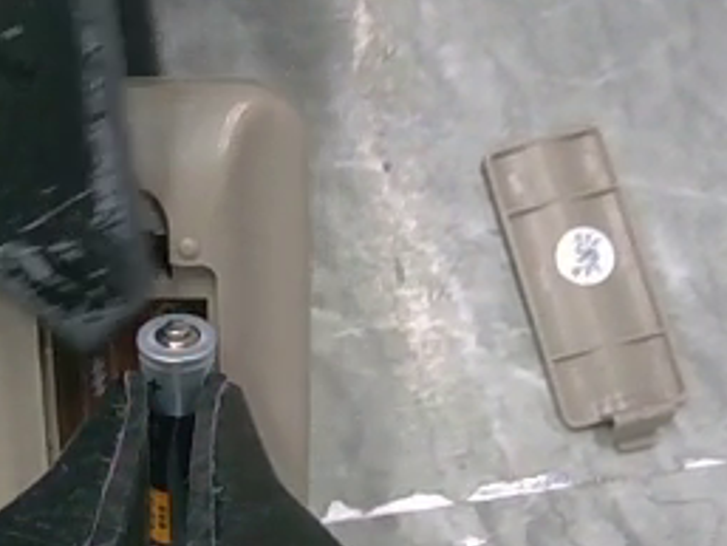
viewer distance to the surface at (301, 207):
16 centimetres.
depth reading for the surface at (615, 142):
23 centimetres.
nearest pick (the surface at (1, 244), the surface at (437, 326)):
The surface at (1, 244).
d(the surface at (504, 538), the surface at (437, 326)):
4 centimetres.
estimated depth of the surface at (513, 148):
22 centimetres.
